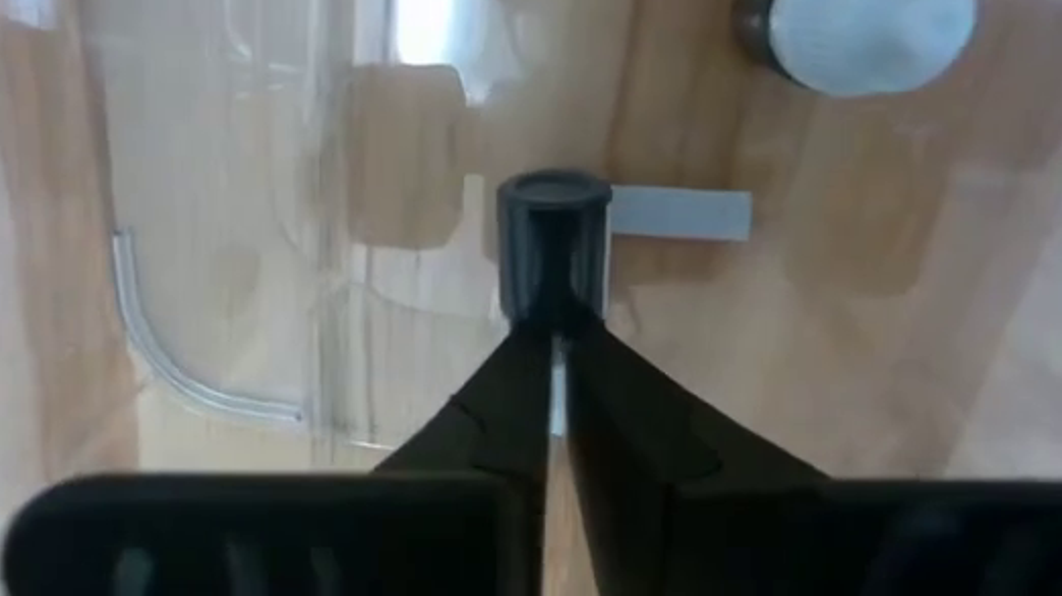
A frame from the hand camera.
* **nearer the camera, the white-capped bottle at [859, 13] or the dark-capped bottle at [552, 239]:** The white-capped bottle.
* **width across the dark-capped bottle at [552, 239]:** 0.017 meters.
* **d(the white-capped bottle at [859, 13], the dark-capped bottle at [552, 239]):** 0.050 meters.
